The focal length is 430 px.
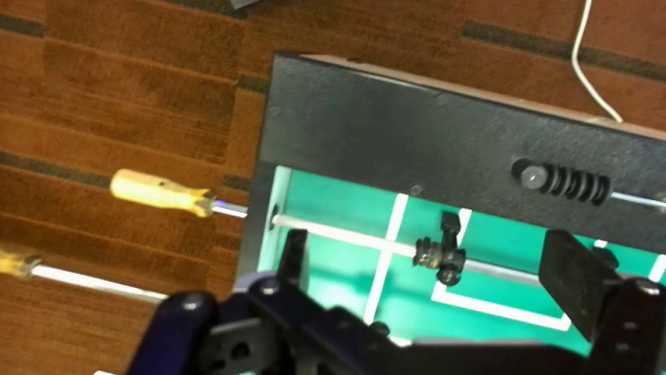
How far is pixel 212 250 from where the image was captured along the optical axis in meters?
1.534

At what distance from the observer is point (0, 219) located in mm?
1595

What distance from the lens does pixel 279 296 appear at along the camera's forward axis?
0.111 m

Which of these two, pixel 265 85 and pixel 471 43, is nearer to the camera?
pixel 471 43

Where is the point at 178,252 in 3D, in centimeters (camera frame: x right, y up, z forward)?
(-55.2, -23.1, 155.0)

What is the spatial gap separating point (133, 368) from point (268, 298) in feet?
0.112

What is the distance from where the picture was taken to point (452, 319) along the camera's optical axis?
621 millimetres

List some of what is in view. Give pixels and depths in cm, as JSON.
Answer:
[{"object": "beads", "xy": [578, 184], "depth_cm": 43.7}]

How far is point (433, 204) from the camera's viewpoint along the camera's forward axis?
55.6 centimetres

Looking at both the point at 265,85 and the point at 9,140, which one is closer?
the point at 265,85

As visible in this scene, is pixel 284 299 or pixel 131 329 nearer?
pixel 284 299

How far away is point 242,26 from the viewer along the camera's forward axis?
126.8cm

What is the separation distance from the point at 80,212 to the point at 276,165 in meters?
1.355

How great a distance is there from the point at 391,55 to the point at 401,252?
853 mm

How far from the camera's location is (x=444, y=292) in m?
0.612

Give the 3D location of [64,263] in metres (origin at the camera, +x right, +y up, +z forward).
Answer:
(-0.986, -0.281, 1.608)

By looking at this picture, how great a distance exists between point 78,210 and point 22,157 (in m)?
0.255

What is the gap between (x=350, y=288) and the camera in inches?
24.65
